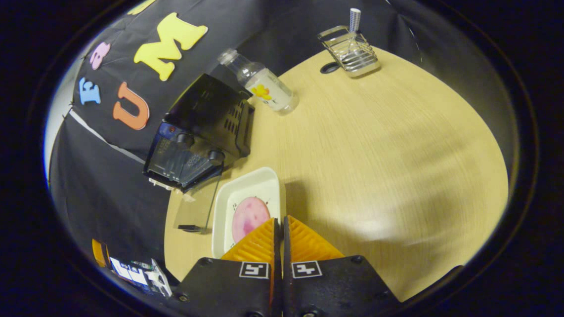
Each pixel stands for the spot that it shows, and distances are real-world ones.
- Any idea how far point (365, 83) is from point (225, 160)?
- 32.9 cm
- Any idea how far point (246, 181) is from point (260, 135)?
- 16.9 cm
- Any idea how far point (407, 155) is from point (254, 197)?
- 19.6 cm
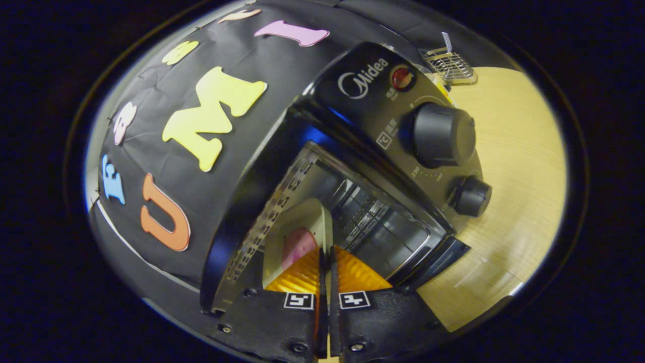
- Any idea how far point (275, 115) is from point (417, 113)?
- 45.0 cm
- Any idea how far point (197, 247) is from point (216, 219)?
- 16.3 cm
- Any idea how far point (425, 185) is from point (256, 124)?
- 47.2 cm
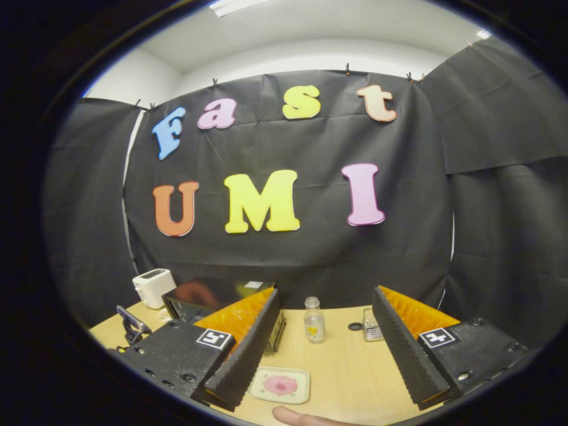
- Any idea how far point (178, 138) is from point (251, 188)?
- 59.9 cm
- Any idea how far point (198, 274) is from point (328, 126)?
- 104.8 cm
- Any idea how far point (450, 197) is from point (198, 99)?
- 155.6 cm
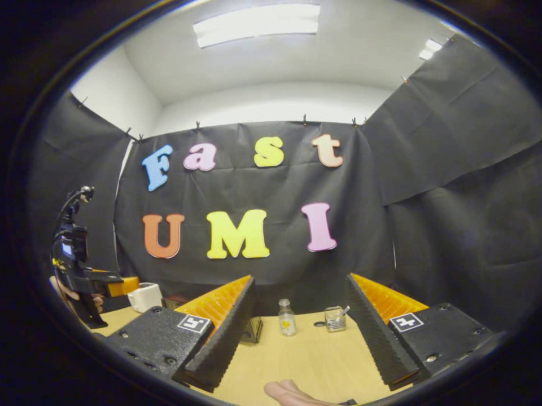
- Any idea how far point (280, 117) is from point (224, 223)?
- 99.5 cm
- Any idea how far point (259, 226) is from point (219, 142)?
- 73.3 cm
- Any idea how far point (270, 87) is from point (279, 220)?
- 197.6 cm
